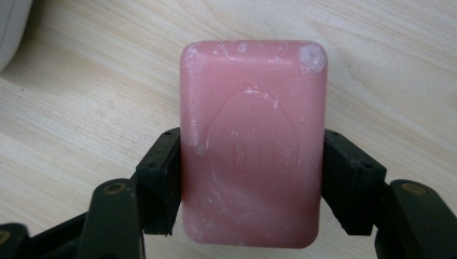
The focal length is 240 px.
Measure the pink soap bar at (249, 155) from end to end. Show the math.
Real span ≈ 7.3 cm
Edges: (246, 245), (255, 42)
Span in the image = sqrt((255 - 246)^2 + (245 - 42)^2) = 203 px
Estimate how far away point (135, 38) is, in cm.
13.5
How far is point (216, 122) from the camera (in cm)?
8.1
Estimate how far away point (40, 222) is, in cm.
15.6
